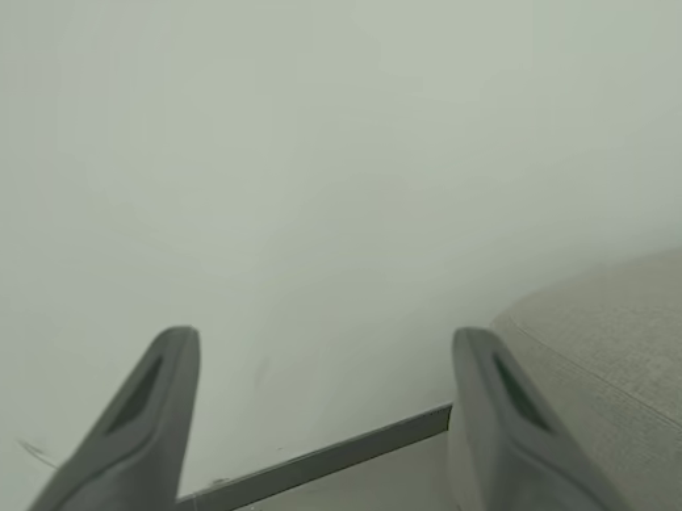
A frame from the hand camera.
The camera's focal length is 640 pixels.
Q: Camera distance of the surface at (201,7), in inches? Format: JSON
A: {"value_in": 25.8}
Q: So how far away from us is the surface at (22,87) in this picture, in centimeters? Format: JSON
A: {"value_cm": 60.8}
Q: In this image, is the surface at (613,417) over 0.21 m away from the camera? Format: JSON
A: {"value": true}
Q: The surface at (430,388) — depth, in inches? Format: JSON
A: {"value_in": 38.3}
